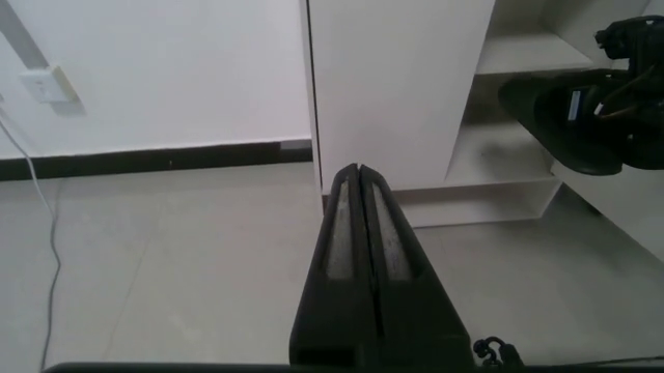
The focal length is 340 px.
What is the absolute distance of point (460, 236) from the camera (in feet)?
2.18

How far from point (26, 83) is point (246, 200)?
0.45 metres

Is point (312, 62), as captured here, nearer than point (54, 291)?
Yes

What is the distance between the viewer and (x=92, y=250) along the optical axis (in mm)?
654

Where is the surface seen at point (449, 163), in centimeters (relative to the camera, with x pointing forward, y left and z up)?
(60.8, -21.6, 5.2)

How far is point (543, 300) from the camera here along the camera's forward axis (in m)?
0.57

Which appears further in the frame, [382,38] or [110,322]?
[110,322]

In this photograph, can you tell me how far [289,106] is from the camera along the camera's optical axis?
708mm

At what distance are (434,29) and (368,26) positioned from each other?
0.259 feet

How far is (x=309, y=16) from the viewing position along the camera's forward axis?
14.46 inches

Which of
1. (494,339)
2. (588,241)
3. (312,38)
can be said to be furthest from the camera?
(588,241)

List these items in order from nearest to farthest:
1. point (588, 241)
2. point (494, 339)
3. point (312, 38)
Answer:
point (312, 38) → point (494, 339) → point (588, 241)

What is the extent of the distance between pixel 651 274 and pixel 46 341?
1053 mm

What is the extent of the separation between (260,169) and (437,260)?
1.413 ft

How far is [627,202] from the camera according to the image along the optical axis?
0.48m

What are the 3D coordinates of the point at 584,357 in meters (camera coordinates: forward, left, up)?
(0.506, -0.389, -0.255)

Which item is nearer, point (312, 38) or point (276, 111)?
point (312, 38)

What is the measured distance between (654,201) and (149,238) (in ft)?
2.73

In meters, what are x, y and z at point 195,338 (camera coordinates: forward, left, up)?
(0.538, 0.217, -0.237)

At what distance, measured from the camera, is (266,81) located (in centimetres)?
66.5

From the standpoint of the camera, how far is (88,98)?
661mm

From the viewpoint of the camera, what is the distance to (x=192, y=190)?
74.8cm

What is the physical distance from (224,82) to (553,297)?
0.72m
